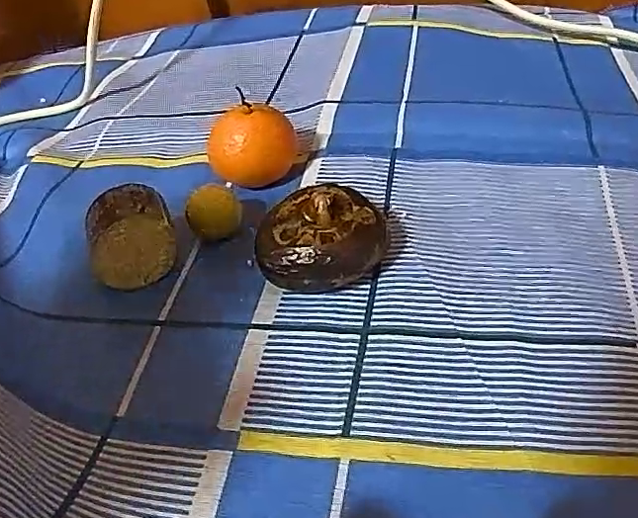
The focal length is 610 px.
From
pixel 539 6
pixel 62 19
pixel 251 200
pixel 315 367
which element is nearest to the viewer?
pixel 315 367

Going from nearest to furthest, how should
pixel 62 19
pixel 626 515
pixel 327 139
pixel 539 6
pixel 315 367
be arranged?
pixel 626 515 → pixel 315 367 → pixel 327 139 → pixel 539 6 → pixel 62 19

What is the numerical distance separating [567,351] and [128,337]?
0.506 feet

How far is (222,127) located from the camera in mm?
269

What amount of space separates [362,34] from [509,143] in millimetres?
155

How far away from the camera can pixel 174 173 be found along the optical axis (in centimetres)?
29.5

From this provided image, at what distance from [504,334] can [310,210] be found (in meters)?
0.080

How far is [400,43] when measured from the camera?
0.366 meters

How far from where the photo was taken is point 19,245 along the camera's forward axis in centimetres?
27.0

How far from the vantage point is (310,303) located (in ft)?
0.711

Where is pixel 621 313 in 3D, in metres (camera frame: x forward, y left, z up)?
(0.191, -0.104, -0.016)

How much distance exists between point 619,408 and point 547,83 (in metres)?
0.215

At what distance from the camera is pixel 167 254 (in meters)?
0.233

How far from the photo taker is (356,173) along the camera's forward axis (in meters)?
0.272

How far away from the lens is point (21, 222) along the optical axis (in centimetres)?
28.3

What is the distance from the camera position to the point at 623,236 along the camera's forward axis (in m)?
0.219

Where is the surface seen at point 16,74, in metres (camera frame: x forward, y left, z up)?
(0.460, 0.256, 0.167)

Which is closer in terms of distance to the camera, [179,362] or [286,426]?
[286,426]

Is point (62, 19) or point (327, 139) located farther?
point (62, 19)

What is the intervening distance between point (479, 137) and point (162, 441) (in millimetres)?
197

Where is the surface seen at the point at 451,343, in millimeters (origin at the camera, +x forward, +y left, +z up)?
(192, -43, -27)

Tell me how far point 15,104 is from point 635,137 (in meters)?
0.414

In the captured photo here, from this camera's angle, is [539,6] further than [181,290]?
Yes
